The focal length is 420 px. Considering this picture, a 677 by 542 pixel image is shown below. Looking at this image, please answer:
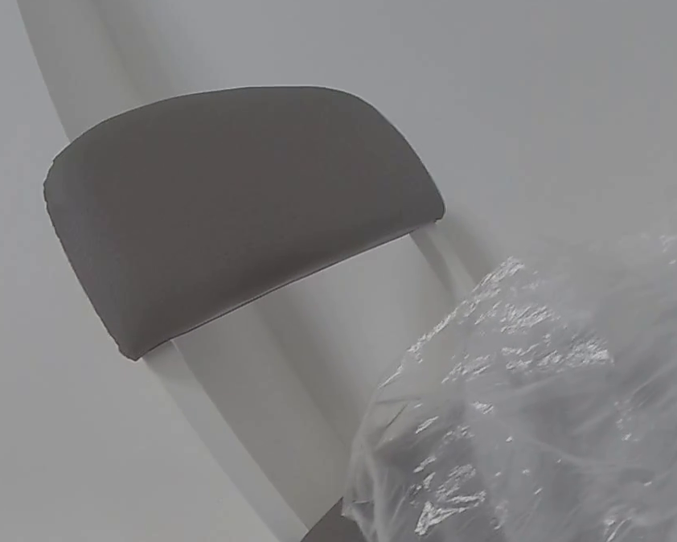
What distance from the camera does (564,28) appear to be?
604 mm

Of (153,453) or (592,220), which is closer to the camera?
(153,453)

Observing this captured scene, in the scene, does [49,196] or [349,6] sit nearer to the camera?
[49,196]

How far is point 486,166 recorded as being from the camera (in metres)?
0.618

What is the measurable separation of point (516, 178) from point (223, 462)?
0.567 metres

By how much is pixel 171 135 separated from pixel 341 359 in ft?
1.320

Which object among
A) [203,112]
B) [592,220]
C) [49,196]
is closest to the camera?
[49,196]

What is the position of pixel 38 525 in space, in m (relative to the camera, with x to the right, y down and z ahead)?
(-0.385, 0.284, 0.395)

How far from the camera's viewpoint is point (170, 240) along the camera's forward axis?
303 mm

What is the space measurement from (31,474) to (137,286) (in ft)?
1.088

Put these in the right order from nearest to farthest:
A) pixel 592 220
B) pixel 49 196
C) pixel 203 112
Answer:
1. pixel 49 196
2. pixel 203 112
3. pixel 592 220

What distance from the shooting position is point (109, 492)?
1.246 feet

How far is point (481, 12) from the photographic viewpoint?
61.9 cm

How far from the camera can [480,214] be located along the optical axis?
2.028 feet

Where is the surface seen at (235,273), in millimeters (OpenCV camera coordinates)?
(-78, 0, 319)

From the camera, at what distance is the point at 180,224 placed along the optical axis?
1.028ft

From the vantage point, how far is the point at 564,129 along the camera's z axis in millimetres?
604

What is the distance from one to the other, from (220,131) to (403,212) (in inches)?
7.83

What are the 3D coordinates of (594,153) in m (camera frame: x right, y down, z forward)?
(0.401, -0.207, 0.599)

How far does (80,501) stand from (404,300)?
0.502 m

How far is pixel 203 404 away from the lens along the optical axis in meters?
0.282

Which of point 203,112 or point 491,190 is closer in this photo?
point 203,112

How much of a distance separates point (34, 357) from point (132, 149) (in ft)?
0.808
